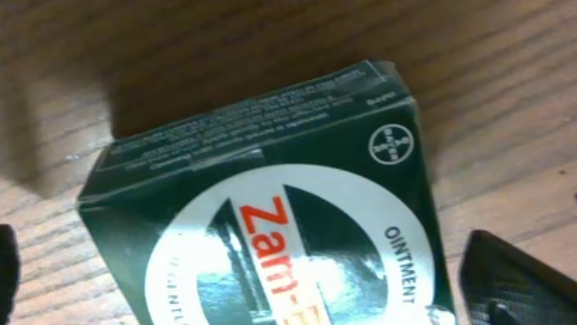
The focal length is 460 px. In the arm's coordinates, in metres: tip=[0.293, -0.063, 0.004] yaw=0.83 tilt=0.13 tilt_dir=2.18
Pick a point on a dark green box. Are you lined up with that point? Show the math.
Dark green box: at (257, 207)
Going straight down, the gripper lands at: (237, 265)
Offset right in the image ≈ 0.004 m
Offset up in the image ≈ 0.020 m
Image right, in the arm's axes = (cos(yaw), sin(yaw)) = (cos(0.83), sin(0.83)) = (0.675, 0.738)
Image up, in the arm's axes = (-sin(yaw), cos(yaw)) = (-0.738, 0.675)
Move = offset right × image right + offset up × image up = 0.004 × (0.675, 0.738) + 0.020 × (-0.738, 0.675) = (-0.012, 0.016) m
New position = tip + move = (0.293, -0.063) + (-0.012, 0.016) = (0.281, -0.047) m
Distance to move = √((-0.012)² + 0.016²) = 0.02000 m
Lined up (within 0.02 m)? 0.02000 ≥ 0.02, so no
